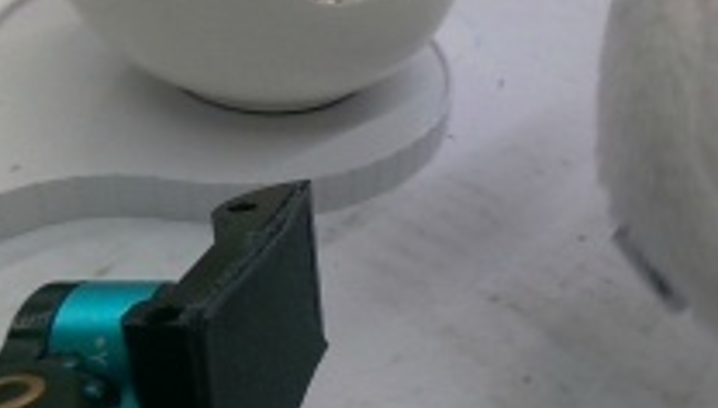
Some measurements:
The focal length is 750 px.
Q: I want the depth gap: how far behind the surface at x=136, y=240 is the surface at x=443, y=74 in mm?
A: 75
Q: I want the depth gap: how far behind the surface at x=243, y=292 is the surface at x=84, y=181 in mm?
A: 150
Q: Let me check the distance from the surface at x=136, y=240 to the surface at x=395, y=181. Measure in mm.
A: 87
Q: What is the depth value of the surface at x=56, y=164 in mm?
A: 237
Q: Could you estimate how far the surface at x=70, y=229 is from the camera in mm?
A: 236
Q: What is the depth value of the surface at x=395, y=181 in mm?
A: 270
